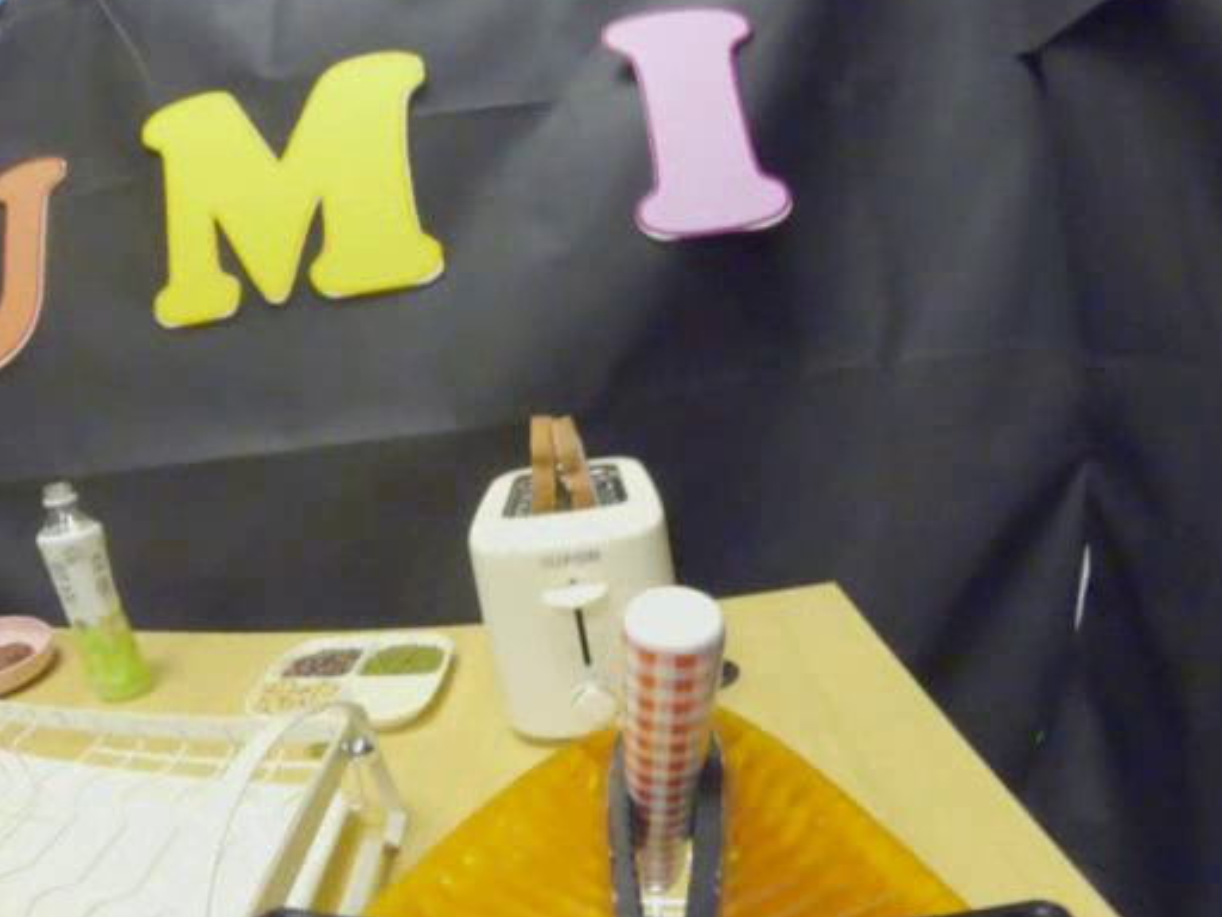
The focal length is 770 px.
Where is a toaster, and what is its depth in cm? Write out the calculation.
Position in the image: (557, 564)
Edges: (481, 614), (674, 582)
Apparent size = sqrt((674 - 481)^2 + (614 - 582)^2) = 196 px
Actual size ≈ 11.9 cm
Distance from the camera = focal length * actual size / apparent size = 770 * 11.9 / 196 = 46.8 cm
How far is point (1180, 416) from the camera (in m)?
0.63
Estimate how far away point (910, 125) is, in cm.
80.5
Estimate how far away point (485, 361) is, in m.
0.78
